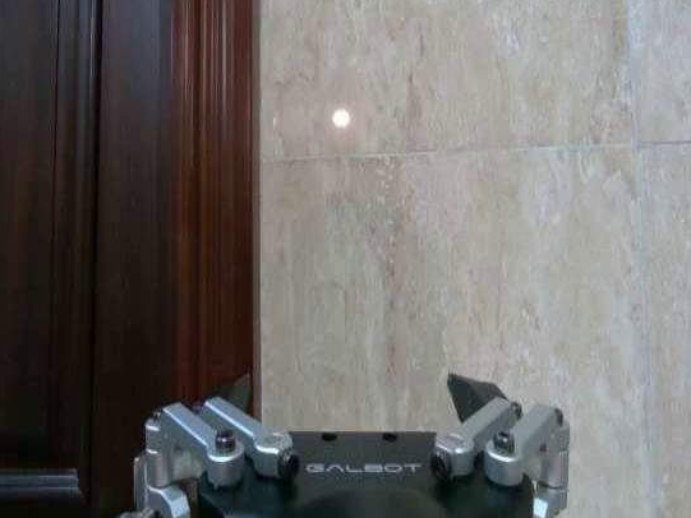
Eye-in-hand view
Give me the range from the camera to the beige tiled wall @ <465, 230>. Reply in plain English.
It's 27.5 cm away.
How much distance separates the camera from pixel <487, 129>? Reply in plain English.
It's about 27.8 cm away.
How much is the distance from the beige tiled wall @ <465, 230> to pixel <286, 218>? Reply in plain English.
Roughly 12.0 cm.
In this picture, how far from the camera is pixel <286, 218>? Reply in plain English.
The depth is 28.1 cm.
